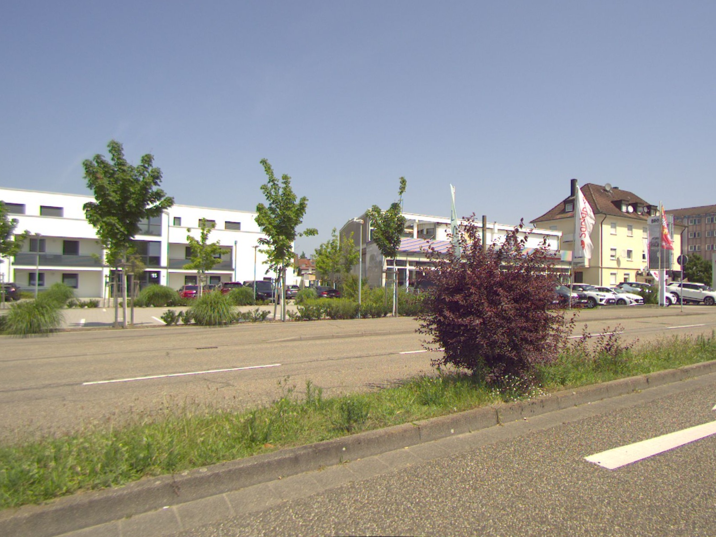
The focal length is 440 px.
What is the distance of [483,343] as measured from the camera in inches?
189

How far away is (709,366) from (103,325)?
47.8ft

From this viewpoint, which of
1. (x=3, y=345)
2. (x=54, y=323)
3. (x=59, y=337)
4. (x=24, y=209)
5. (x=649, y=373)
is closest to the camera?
(x=649, y=373)

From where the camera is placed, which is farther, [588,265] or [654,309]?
[588,265]

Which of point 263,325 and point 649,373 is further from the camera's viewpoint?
point 263,325

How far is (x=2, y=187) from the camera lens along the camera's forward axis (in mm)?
40269

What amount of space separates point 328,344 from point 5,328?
8655mm

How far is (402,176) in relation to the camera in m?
18.9

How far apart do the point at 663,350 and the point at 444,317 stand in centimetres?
478

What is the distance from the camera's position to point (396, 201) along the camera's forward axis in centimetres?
1923

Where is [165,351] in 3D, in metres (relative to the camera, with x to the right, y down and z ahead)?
(-4.21, 1.75, 9.90)

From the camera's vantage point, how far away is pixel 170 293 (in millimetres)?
27499

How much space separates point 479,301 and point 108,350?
28.6 feet

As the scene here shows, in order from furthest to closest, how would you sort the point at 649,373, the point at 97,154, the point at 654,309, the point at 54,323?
the point at 654,309 > the point at 97,154 > the point at 54,323 > the point at 649,373

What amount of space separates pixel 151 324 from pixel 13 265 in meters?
35.7

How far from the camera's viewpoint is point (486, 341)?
4879mm

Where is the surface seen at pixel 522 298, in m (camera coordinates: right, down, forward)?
(1.90, 0.33, 4.98)

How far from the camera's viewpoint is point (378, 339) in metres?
11.8

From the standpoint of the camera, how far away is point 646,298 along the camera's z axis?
29.8m

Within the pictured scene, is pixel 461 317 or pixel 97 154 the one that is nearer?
pixel 461 317

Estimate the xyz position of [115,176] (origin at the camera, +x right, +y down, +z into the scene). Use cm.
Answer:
(-717, -262, 1350)

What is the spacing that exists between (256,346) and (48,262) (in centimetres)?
3873

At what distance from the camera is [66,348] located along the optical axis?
10068mm
